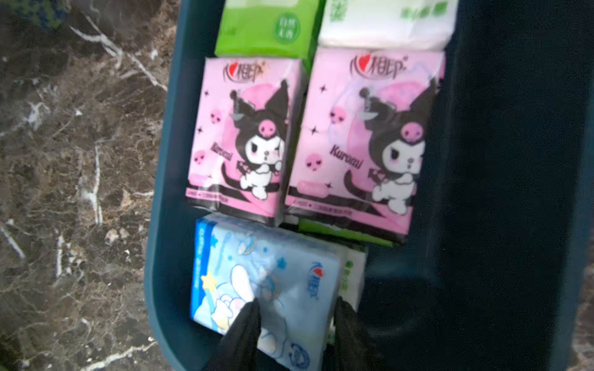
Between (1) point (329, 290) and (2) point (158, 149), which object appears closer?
(1) point (329, 290)

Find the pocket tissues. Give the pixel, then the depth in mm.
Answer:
(244, 134), 97 mm

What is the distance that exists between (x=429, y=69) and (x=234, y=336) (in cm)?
11.5

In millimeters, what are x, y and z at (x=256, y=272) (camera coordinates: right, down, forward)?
(-16, 34, 93)

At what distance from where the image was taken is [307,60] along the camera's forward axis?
93 mm

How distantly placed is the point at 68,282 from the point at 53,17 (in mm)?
250

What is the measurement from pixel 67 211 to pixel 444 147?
1.097 ft

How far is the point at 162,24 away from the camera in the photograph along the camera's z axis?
0.616ft

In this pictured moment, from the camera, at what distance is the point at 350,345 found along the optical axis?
68 mm

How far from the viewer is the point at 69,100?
212 mm

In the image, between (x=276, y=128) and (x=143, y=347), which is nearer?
(x=276, y=128)

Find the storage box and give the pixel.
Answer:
(167,161)

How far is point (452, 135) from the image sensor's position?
5.16 inches

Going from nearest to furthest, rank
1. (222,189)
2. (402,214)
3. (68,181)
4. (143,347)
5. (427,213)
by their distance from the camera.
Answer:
(402,214)
(222,189)
(427,213)
(143,347)
(68,181)

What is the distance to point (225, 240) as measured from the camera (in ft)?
0.324

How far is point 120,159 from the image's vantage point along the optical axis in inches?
7.68

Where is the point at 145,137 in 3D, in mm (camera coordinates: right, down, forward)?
(-135, -45, 189)

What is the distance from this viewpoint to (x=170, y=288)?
0.358ft

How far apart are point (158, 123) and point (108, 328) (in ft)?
0.602
